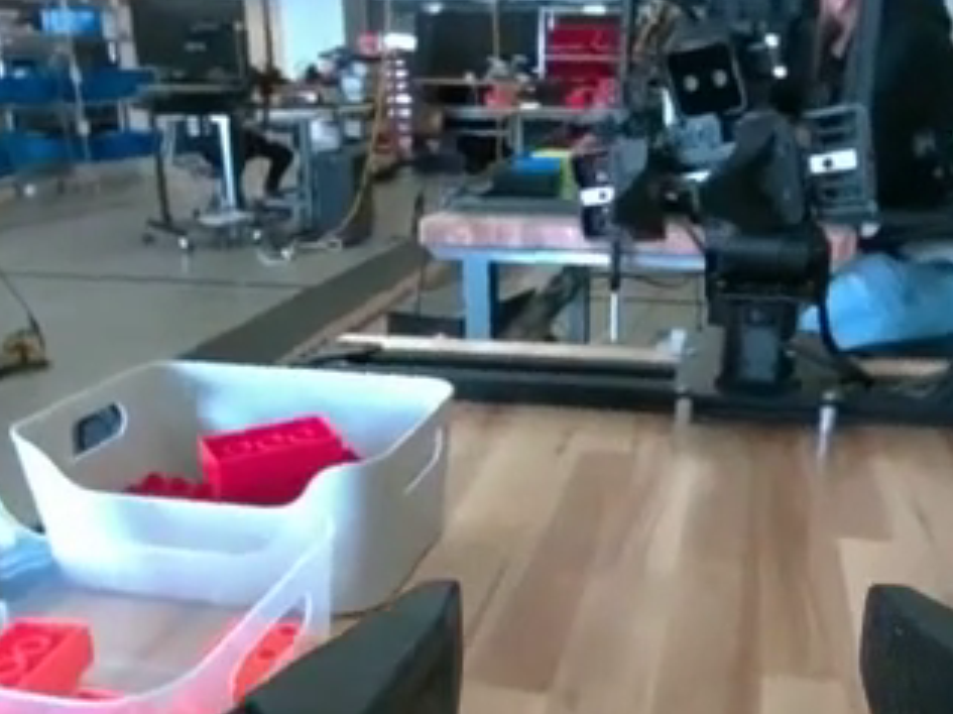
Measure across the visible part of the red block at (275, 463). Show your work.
Actual size: about 7.1 cm
Opposite edges: (207, 477), (349, 449)
Size in pixels = sqrt((349 - 207)^2 + (477 - 449)^2) = 145 px
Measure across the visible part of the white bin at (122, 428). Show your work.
Actual size: about 20.1 cm
Opposite edges: (22, 469), (442, 499)
Size in pixels = sqrt((442 - 22)^2 + (499 - 469)^2) = 421 px
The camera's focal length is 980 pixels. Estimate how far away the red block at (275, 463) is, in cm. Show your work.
Depth = focal length * actual size / size in pixels = 980 * 7.1 / 145 = 48.0 cm
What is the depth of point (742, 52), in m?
0.560
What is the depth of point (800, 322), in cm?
75.2
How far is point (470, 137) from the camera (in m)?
4.526
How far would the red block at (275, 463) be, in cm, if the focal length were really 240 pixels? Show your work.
Depth = focal length * actual size / size in pixels = 240 * 7.1 / 145 = 11.8 cm
